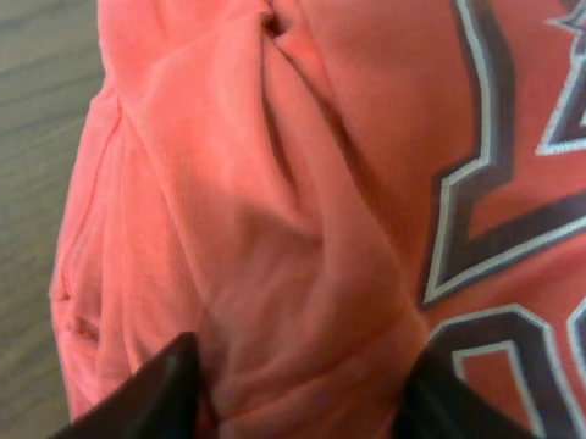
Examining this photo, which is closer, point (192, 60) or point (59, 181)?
point (192, 60)

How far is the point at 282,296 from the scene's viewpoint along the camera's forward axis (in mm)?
83

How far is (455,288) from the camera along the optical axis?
9.0cm

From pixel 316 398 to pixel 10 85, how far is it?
168 mm

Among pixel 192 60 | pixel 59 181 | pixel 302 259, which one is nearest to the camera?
pixel 302 259

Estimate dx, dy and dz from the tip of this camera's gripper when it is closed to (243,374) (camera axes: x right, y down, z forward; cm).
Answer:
(-0.9, -0.2, -1.3)

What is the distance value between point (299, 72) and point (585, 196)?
7.3cm

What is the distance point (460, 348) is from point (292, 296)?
0.041m

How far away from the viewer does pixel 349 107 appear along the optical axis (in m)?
0.089

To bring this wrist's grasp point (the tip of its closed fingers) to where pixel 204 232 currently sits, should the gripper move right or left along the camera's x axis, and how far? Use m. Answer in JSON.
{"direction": "left", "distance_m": 0.019}

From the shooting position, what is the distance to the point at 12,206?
14.1 cm

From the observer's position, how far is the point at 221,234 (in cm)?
8.9

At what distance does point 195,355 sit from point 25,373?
0.240 ft

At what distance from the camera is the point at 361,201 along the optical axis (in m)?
0.086

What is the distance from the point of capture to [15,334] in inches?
5.02

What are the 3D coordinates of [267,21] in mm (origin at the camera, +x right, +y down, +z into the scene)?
(-7, -52, 104)

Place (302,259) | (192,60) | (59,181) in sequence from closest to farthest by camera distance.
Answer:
(302,259), (192,60), (59,181)

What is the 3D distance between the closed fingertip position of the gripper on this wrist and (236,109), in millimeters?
62

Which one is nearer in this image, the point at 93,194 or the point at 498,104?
the point at 498,104

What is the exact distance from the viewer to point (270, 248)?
0.086 metres

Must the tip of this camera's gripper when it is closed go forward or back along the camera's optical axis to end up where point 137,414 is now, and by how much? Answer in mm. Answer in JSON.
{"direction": "back", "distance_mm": 35}

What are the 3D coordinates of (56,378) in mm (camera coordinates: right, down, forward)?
(-73, 49, 121)

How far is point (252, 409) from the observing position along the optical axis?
8.1 centimetres

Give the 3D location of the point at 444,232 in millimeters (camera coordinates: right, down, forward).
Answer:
(34, 3, 88)

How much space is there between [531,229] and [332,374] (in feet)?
0.185

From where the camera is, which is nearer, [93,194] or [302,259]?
[302,259]

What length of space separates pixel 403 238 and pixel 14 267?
13.0 centimetres
